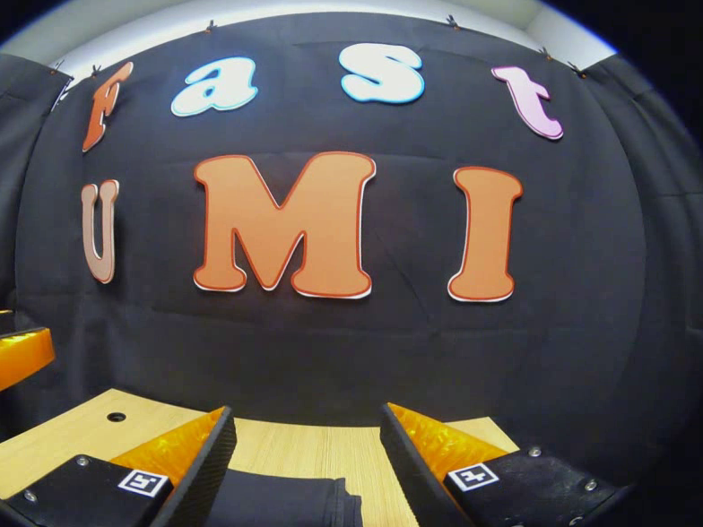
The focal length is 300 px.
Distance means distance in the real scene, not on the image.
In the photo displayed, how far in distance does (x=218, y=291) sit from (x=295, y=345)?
0.628ft

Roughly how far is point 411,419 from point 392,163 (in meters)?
0.48

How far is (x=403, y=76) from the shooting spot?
0.49 metres

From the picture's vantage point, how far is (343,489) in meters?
0.33

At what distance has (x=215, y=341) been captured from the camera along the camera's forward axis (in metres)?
0.52

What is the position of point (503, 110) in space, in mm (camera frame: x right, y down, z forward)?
(374, -404, 508)

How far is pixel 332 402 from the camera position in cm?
55.2

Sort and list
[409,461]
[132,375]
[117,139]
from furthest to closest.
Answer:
[132,375] > [117,139] > [409,461]

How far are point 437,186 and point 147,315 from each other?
67.2 cm

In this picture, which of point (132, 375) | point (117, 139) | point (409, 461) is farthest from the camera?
point (132, 375)

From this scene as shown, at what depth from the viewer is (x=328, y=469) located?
0.41m

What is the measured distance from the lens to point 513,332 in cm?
54.8

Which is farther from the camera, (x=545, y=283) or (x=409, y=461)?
(x=545, y=283)

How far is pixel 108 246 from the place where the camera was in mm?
463

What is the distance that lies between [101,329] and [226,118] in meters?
0.65

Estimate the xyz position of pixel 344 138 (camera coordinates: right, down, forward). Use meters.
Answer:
(-0.003, -0.266, 0.494)

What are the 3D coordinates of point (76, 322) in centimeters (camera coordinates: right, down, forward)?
(-71.4, 16.3, 48.1)

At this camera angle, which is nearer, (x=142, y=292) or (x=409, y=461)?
(x=409, y=461)

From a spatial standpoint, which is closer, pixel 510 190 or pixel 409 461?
pixel 409 461

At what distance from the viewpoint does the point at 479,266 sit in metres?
0.52

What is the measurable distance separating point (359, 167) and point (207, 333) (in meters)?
0.47

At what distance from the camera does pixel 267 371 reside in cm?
53.3

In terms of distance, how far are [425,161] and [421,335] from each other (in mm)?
374
